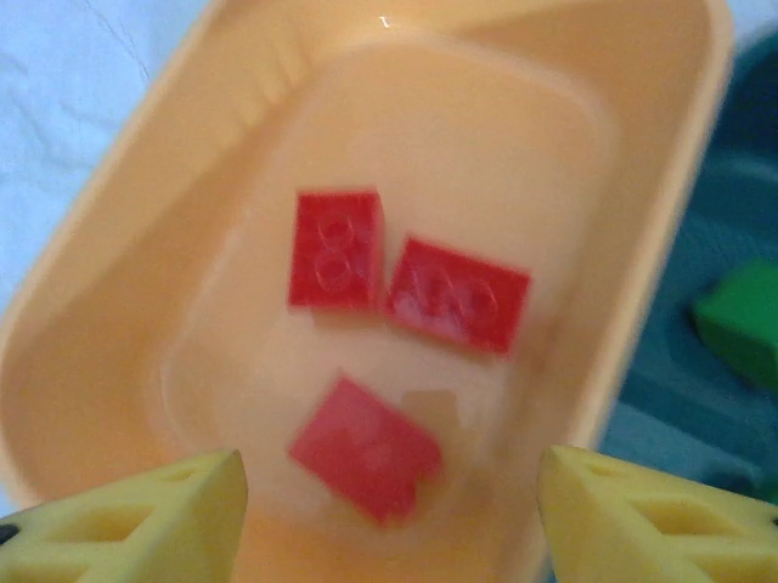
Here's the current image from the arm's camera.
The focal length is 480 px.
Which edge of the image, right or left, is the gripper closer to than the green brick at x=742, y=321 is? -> left
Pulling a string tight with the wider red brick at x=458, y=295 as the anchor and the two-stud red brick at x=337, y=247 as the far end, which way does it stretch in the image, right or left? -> left
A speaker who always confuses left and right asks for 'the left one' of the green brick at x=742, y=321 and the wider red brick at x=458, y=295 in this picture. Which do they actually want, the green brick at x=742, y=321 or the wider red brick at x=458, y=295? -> the green brick
